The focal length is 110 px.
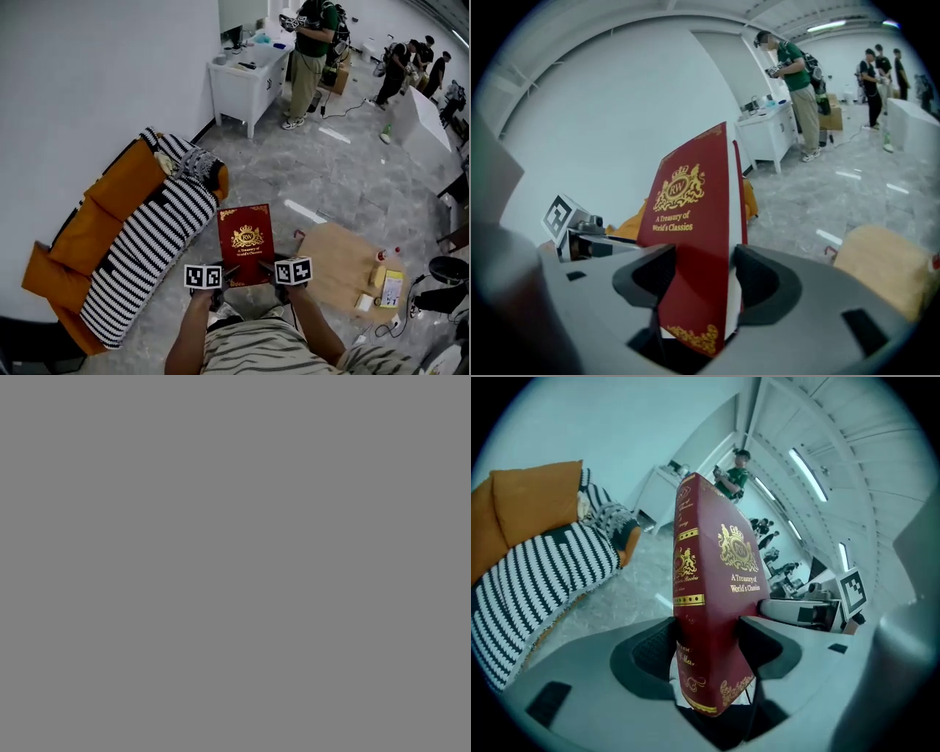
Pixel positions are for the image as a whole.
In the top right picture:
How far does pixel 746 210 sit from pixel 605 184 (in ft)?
4.367

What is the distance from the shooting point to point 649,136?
0.966 meters

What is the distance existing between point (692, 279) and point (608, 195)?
4.186 feet

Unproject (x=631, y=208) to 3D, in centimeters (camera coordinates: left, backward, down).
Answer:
(80.1, -104.7, 19.6)

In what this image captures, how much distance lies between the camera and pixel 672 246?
86 mm

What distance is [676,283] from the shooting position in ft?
0.283

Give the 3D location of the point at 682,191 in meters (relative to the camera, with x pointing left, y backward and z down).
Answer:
(0.028, -0.123, 0.002)

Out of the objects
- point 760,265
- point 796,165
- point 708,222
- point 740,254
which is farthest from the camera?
point 796,165

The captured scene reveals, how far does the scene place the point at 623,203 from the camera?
0.994m

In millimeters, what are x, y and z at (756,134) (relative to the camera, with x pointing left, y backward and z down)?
(-628, -1228, -696)

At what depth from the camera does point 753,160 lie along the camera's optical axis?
5.271 feet

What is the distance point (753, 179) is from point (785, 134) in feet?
2.615

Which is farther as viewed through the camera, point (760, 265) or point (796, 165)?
point (796, 165)

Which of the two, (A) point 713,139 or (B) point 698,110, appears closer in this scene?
(A) point 713,139

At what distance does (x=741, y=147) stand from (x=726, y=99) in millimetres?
702

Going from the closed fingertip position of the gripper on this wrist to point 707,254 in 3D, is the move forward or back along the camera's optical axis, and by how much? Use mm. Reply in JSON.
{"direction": "back", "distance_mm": 22}

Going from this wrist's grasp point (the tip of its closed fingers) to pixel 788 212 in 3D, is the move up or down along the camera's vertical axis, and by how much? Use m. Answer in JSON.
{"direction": "down", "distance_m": 0.168}

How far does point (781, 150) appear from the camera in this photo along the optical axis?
129.9 centimetres

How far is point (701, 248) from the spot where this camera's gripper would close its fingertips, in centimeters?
1.7

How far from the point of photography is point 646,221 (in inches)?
5.44

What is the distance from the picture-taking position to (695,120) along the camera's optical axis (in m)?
1.137

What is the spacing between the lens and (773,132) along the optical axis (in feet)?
3.675

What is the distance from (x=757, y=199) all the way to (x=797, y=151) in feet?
3.837

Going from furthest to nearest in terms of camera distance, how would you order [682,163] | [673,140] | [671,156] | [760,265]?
[673,140]
[671,156]
[682,163]
[760,265]

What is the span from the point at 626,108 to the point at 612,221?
45.92 inches

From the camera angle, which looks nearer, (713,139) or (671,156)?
(713,139)

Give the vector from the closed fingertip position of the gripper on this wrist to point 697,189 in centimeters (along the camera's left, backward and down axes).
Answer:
(0.2, -0.8, -5.4)
